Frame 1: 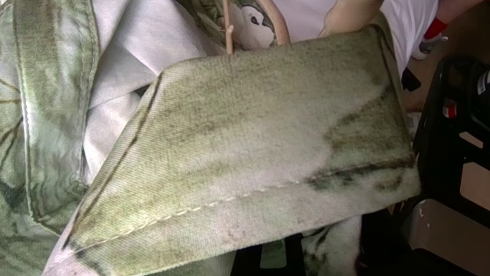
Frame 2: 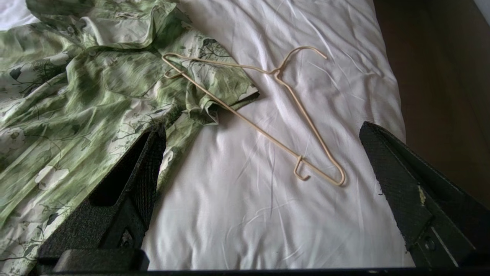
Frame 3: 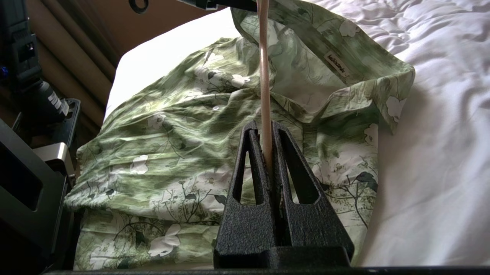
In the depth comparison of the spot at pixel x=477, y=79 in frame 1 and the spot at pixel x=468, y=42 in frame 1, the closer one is the spot at pixel x=477, y=79 in frame 1.
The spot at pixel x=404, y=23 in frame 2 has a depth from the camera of one hundred forty-two centimetres.
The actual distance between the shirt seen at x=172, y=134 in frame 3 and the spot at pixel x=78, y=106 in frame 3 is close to forty-three centimetres.
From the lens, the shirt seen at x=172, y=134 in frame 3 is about forty-five centimetres away.
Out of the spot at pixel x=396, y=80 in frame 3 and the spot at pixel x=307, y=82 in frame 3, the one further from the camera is the spot at pixel x=307, y=82 in frame 3.
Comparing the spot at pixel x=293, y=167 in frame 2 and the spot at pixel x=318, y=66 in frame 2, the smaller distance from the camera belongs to the spot at pixel x=293, y=167 in frame 2.
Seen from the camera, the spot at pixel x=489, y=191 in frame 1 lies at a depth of thirty-eight centimetres.
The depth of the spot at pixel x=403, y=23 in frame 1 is forty-three centimetres.
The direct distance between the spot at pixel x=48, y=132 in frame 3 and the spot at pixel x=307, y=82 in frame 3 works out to sixty-four centimetres.
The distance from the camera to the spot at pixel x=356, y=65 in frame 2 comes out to forty-seven centimetres.
